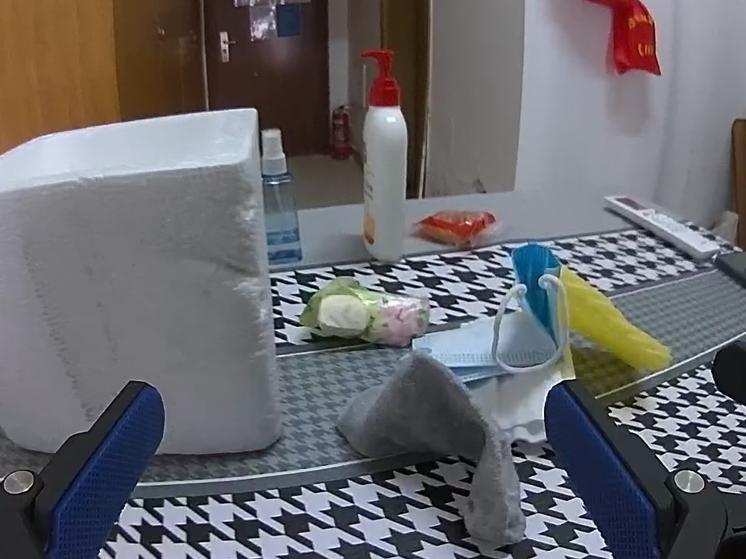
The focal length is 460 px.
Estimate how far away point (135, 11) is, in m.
1.35
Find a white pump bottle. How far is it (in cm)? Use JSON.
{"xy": [384, 167], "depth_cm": 40.9}
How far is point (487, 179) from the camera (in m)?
1.69
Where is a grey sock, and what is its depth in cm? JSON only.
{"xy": [443, 431], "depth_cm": 21.1}
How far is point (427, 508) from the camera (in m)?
0.20
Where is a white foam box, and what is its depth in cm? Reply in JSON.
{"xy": [103, 289], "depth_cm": 17.7}
